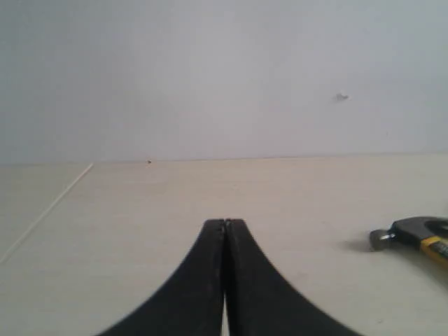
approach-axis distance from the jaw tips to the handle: 0.234 m
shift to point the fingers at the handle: 0.238 m to the right, then 0.169 m down
